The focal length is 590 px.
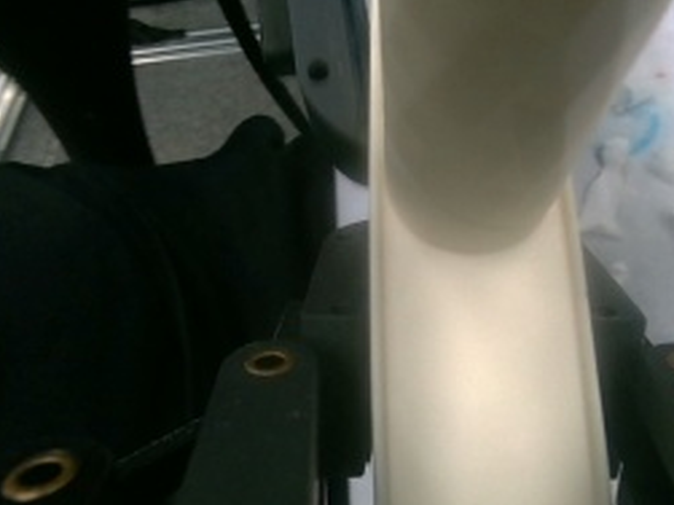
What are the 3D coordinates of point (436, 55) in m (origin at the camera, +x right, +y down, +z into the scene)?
(0.011, -0.022, 0.063)

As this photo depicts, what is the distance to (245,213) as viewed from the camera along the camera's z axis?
291 mm

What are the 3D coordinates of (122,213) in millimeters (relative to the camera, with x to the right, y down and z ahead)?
(-97, -18, 279)

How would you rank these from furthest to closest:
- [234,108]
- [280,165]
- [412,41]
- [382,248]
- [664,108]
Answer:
[234,108], [280,165], [664,108], [382,248], [412,41]

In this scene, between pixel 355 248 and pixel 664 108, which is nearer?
pixel 355 248

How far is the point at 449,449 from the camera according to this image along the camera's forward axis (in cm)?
6.9

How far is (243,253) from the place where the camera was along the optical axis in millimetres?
278

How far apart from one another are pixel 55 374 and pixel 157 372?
3.5 centimetres

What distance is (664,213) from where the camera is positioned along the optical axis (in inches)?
7.72

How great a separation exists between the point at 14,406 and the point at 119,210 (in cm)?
10.4

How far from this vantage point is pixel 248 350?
0.254ft

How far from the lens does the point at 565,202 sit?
87 mm

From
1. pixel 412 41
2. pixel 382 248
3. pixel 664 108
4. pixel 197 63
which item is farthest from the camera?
pixel 197 63

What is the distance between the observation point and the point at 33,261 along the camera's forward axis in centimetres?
23.4

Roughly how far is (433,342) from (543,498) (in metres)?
0.023

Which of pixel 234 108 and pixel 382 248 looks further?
pixel 234 108

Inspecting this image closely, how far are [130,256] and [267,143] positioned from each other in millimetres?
102

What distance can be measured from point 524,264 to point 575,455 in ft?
0.089

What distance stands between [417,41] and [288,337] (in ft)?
0.147

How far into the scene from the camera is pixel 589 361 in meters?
0.073

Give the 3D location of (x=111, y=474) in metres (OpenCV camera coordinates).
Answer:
(-0.023, 0.023, 0.064)

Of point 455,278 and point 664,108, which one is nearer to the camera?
point 455,278

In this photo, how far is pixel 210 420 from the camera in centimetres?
6.5
